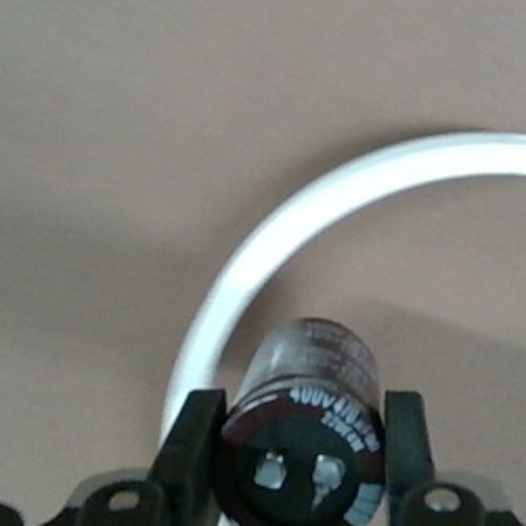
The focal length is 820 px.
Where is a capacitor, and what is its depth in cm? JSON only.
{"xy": [298, 480], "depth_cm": 13.8}
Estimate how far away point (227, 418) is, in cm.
14.4
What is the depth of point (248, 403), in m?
0.140
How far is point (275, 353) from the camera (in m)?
0.162
